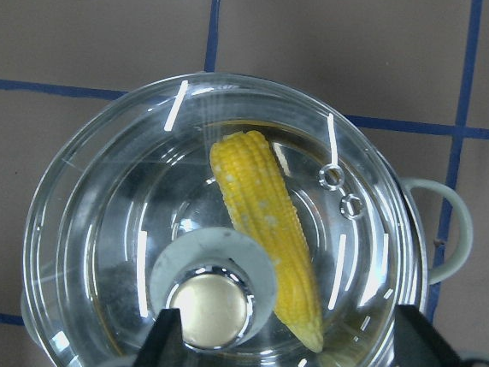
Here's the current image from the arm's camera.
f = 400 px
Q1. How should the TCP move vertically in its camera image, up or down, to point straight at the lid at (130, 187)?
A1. That's a move up.

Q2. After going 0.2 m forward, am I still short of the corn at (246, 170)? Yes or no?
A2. No

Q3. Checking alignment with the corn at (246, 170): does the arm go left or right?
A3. Looks like left.

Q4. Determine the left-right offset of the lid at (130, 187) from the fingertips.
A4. It comes to 0.103 m left.

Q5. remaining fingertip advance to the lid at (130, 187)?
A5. 0.130 m.

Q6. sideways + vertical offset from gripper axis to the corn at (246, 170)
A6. Move the gripper 0.019 m left and 0.047 m up.

